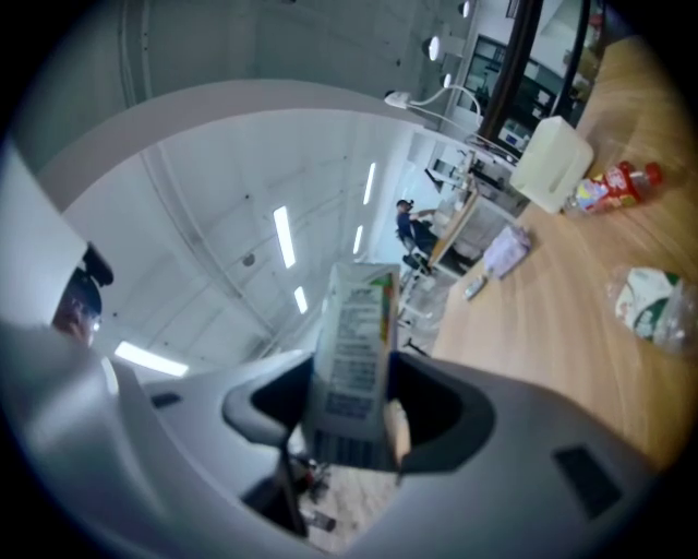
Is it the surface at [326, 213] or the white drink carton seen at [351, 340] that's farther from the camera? The surface at [326, 213]
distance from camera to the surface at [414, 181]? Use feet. 14.7 feet
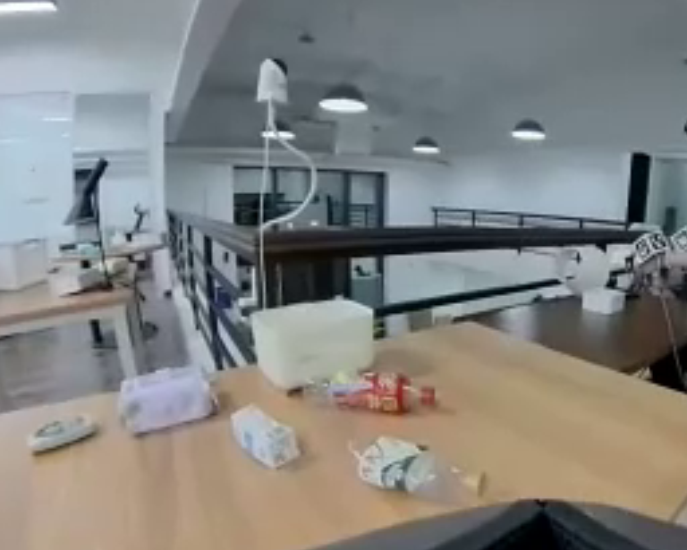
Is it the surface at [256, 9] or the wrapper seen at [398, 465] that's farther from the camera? The surface at [256, 9]
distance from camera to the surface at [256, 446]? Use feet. 1.8 feet
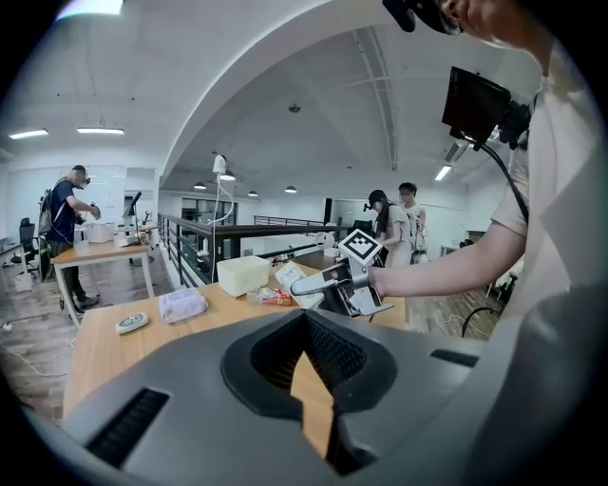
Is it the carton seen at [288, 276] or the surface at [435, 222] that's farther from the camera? The surface at [435, 222]
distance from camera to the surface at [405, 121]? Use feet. 6.9 feet
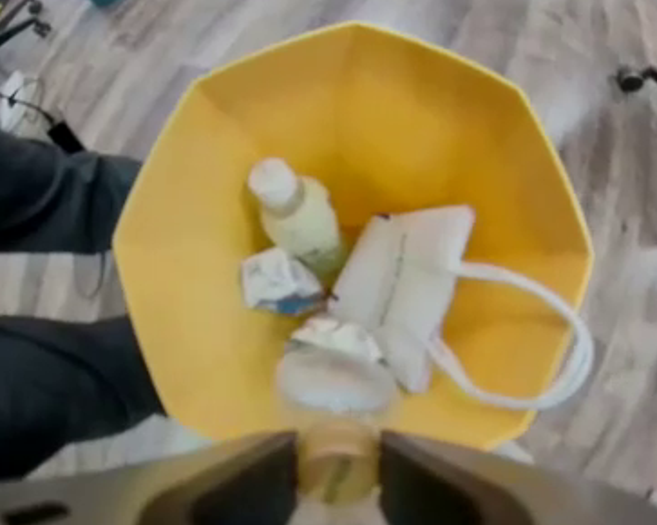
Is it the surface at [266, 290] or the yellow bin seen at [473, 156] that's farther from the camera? The surface at [266, 290]
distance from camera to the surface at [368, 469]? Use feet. 0.3 feet
